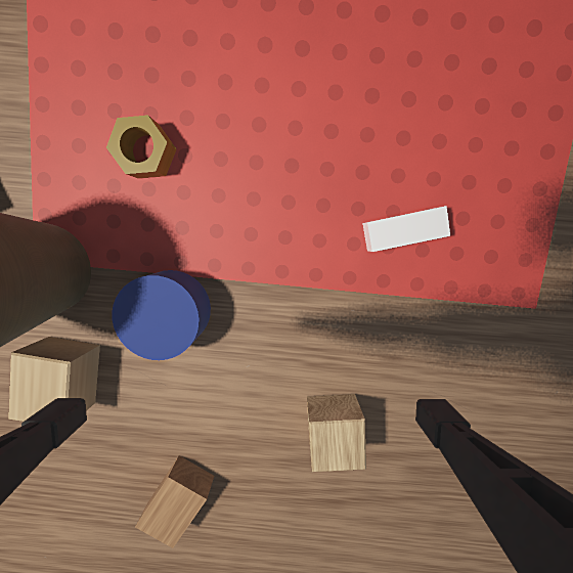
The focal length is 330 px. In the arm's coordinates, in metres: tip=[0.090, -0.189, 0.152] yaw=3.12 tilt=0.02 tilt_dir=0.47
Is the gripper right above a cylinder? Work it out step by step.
Cylinder: pixel (161, 314)
Spot straight below the gripper: (273, 313)
Gap right in the picture ≈ -0.066 m
Gap up in the picture ≈ 0.007 m
Picture right, in the arm's axes = (cos(yaw), sin(yaw)) = (cos(3.12), sin(3.12)) = (-1.000, 0.022)
Picture up, in the arm's axes = (-sin(yaw), cos(yaw)) = (-0.022, -1.000)
Move = gap right × picture right + gap up × picture up = -0.066 × (-1.000, 0.022) + 0.007 × (-0.022, -1.000) = (0.066, -0.008) m
Goal = tip + move = (0.090, -0.189) + (0.066, -0.008) = (0.156, -0.197) m
Distance to move = √(0.066² + (-0.008)²) = 0.066 m
Lined up (within 0.02 m)? 0.066 ≥ 0.02, so no
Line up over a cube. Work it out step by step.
Cube: pixel (336, 433)
Spot straight below the gripper: (273, 313)
Gap right in the picture ≈ 0.041 m
Gap up in the picture ≈ -0.068 m
Picture right, in the arm's axes = (cos(yaw), sin(yaw)) = (cos(3.12), sin(3.12)) = (-1.000, 0.022)
Picture up, in the arm's axes = (-sin(yaw), cos(yaw)) = (-0.022, -1.000)
Move = gap right × picture right + gap up × picture up = 0.041 × (-1.000, 0.022) + (-0.068) × (-0.022, -1.000) = (-0.040, 0.069) m
Goal = tip + move = (0.090, -0.189) + (-0.040, 0.069) = (0.050, -0.120) m
Distance to move = √((-0.040)² + 0.069²) = 0.080 m
Lined up already (within 0.02 m)? 0.080 ≥ 0.02, so no
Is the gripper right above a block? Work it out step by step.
Block: pixel (406, 229)
Spot straight below the gripper: (273, 313)
Gap right in the picture ≈ 0.084 m
Gap up in the picture ≈ 0.059 m
Picture right, in the arm's axes = (cos(yaw), sin(yaw)) = (cos(3.12), sin(3.12)) = (-1.000, 0.022)
Picture up, in the arm's axes = (-sin(yaw), cos(yaw)) = (-0.022, -1.000)
Move = gap right × picture right + gap up × picture up = 0.084 × (-1.000, 0.022) + 0.059 × (-0.022, -1.000) = (-0.085, -0.057) m
Goal = tip + move = (0.090, -0.189) + (-0.085, -0.057) = (0.005, -0.246) m
Distance to move = √((-0.085)² + (-0.057)²) = 0.102 m
Lined up (within 0.02 m)? 0.102 ≥ 0.02, so no
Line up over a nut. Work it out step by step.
Nut: pixel (128, 139)
Spot straight below the gripper: (273, 313)
Gap right in the picture ≈ -0.089 m
Gap up in the picture ≈ 0.112 m
Picture right, in the arm's axes = (cos(yaw), sin(yaw)) = (cos(3.12), sin(3.12)) = (-1.000, 0.022)
Picture up, in the arm's axes = (-sin(yaw), cos(yaw)) = (-0.022, -1.000)
Move = gap right × picture right + gap up × picture up = -0.089 × (-1.000, 0.022) + 0.112 × (-0.022, -1.000) = (0.087, -0.114) m
Goal = tip + move = (0.090, -0.189) + (0.087, -0.114) = (0.177, -0.303) m
Distance to move = √(0.087² + (-0.114)²) = 0.143 m
Lined up already (within 0.02 m)? 0.143 ≥ 0.02, so no
